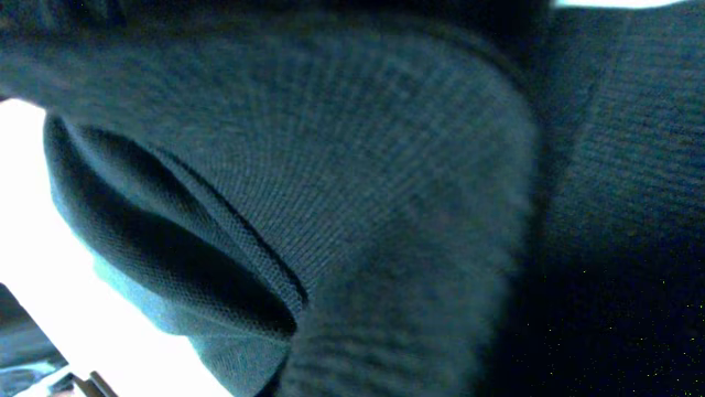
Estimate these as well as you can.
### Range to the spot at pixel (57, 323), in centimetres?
The camera is 40.7 centimetres from the spot at pixel (57, 323).

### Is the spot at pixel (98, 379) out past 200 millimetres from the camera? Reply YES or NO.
YES.

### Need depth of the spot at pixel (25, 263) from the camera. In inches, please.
Roughly 16.3 inches.

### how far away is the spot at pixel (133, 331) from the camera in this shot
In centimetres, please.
I'd say 25.5 centimetres.

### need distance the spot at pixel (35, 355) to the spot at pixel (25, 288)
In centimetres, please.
Best guess: 88.4 centimetres.

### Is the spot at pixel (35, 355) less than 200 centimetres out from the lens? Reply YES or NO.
YES.

